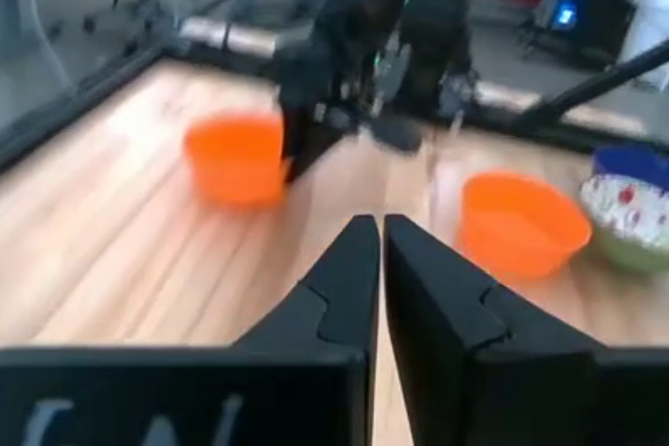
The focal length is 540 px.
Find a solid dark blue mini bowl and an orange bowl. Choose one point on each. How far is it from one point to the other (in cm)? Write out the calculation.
Solid dark blue mini bowl: at (632, 161), depth ≈ 64.6 cm
Orange bowl: at (523, 225), depth ≈ 53.1 cm
Gap across the image ≈ 18.2 cm
Depth gap = 64.6 - 53.1 = 11.5 cm
Distance = sqrt(gap across the image^2 + depth gap^2) = sqrt(18.2^2 + 11.5^2) = 21.5 cm
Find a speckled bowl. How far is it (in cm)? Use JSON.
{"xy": [643, 250], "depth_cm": 46.9}
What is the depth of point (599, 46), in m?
3.891
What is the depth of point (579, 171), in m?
0.674
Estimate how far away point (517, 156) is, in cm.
68.1
